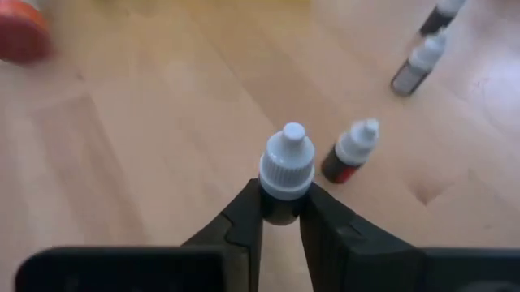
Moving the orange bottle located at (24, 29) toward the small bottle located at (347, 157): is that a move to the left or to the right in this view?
right
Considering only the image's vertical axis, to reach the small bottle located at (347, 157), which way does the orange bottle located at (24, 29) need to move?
down
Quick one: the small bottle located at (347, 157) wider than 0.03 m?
nope
